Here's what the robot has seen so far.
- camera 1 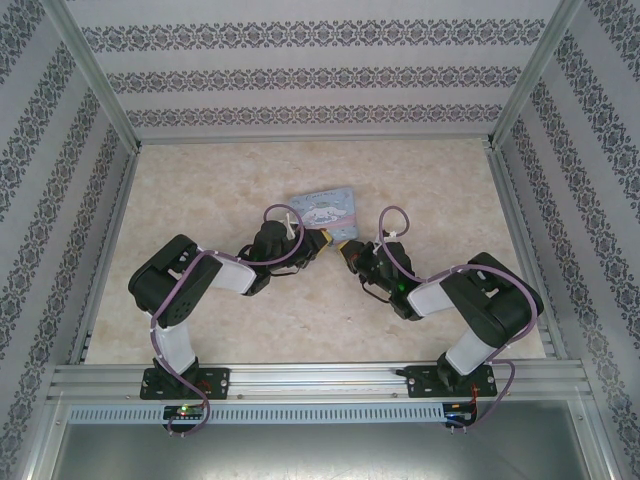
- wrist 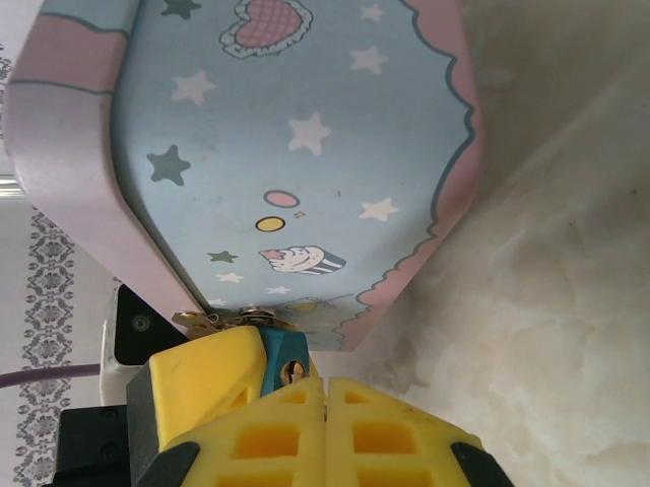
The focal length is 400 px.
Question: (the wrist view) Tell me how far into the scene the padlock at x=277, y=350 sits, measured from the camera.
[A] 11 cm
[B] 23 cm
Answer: A

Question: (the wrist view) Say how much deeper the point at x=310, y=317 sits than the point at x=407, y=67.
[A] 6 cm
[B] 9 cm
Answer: A

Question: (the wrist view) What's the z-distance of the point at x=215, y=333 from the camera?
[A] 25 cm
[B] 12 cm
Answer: B

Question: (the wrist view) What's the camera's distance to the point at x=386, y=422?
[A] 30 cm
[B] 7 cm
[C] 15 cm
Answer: B

